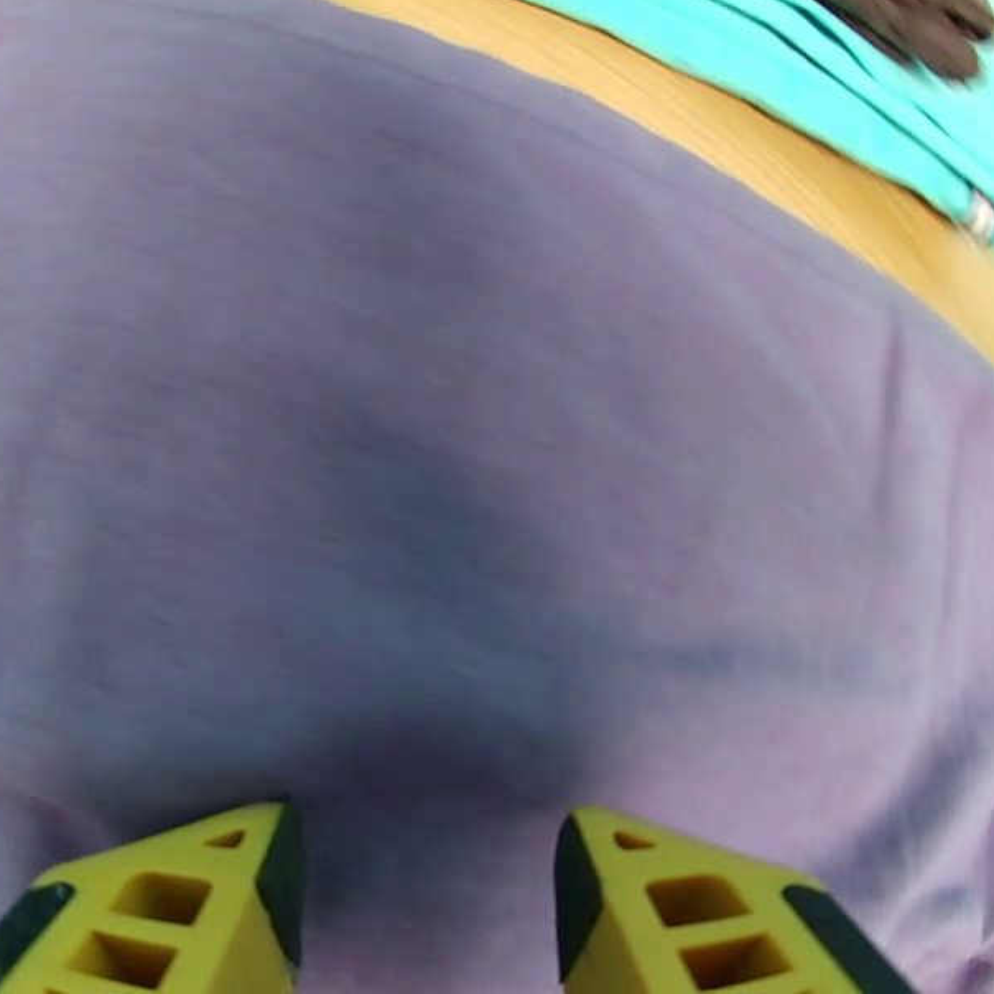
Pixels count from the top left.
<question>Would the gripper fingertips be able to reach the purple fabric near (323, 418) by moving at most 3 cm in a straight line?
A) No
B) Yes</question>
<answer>A</answer>
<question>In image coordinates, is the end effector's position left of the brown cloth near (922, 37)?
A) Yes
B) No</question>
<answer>A</answer>
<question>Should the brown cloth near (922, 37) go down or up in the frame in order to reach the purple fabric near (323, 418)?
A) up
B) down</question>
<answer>B</answer>
